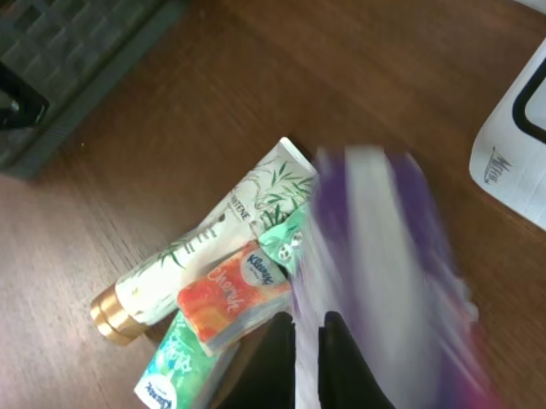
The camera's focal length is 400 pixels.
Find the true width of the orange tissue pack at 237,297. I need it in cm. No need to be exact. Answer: About 7 cm across.
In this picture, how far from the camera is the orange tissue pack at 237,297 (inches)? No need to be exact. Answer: The depth is 11 in.
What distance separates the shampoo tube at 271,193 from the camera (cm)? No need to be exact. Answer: About 32 cm.
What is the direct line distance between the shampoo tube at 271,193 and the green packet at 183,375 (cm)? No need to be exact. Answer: ~15 cm
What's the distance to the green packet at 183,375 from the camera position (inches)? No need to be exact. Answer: 11 in.
